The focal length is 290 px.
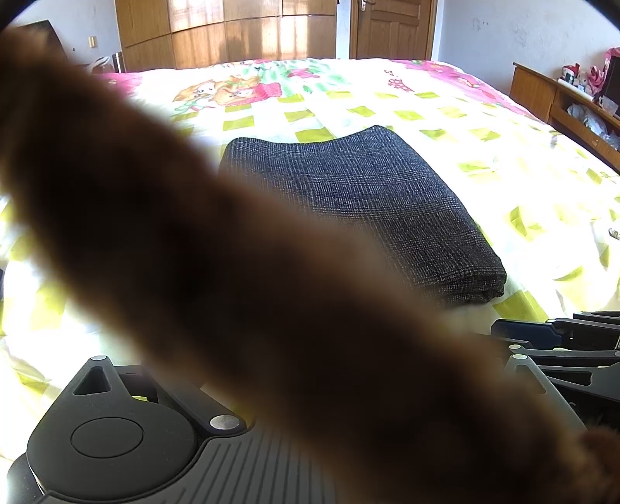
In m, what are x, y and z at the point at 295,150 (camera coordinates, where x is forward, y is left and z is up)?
(0.273, 0.013, 0.117)

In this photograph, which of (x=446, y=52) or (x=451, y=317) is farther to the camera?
(x=446, y=52)

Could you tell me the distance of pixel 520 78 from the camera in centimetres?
104.0

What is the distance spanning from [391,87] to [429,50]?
8.883 ft

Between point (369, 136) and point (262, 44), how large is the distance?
209.1cm

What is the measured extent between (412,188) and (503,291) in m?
0.123

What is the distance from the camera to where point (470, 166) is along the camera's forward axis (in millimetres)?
354

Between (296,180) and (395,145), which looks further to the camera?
(395,145)

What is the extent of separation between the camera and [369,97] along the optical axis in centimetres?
53.7

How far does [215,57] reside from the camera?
1.682 metres

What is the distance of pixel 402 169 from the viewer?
0.869 feet

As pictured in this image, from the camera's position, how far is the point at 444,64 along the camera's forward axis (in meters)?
1.095

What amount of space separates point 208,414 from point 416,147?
423 millimetres

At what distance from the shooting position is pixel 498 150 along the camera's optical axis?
38.8 cm

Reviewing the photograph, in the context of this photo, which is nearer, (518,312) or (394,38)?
(518,312)

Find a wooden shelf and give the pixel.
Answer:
(561, 97)

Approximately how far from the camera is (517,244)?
25.3cm

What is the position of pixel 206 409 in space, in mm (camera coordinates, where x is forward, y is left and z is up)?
(65, 26, -36)
